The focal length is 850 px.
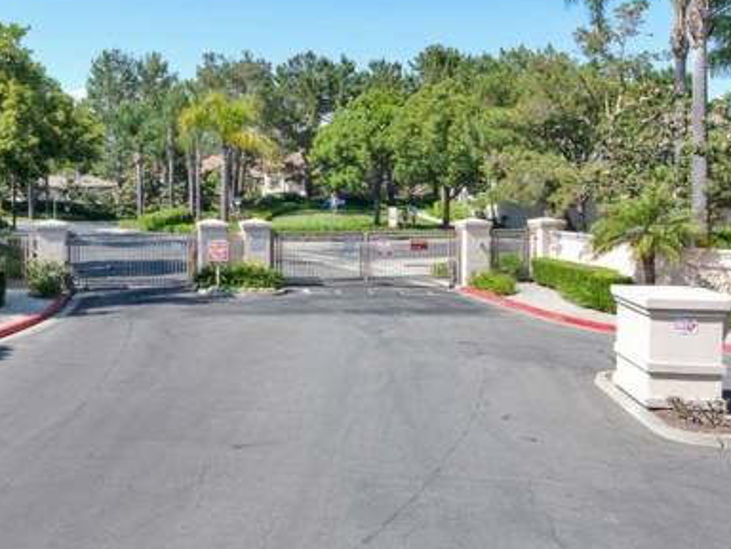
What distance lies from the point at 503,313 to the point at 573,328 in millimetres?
2494

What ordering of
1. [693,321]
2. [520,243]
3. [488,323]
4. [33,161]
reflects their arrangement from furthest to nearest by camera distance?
[33,161] → [520,243] → [488,323] → [693,321]

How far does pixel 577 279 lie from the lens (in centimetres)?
2352

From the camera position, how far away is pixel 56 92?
51.7 metres

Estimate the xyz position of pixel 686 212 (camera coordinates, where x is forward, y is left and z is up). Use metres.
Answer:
(22.65, -8.10, 1.64)

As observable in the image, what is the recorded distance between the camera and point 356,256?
40104 mm

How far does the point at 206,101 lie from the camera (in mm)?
53938

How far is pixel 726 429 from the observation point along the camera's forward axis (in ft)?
35.5

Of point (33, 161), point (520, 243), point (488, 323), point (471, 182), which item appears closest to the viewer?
point (488, 323)

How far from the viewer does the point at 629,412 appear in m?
11.7

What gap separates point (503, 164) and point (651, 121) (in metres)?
18.8

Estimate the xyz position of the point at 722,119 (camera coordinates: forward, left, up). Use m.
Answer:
(25.77, -10.31, 4.59)

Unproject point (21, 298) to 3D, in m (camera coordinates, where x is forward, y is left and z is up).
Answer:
(23.09, 9.64, -0.68)

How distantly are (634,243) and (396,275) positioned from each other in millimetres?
12086

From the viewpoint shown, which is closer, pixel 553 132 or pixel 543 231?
pixel 543 231

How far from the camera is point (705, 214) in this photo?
77.7 ft

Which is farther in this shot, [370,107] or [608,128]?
[370,107]

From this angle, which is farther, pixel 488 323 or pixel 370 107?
pixel 370 107

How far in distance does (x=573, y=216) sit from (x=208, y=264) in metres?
25.7

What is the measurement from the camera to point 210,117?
53.1 meters

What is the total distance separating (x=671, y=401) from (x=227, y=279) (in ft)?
55.6

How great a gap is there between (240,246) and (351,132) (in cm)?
4056

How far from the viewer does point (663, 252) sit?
69.2 feet
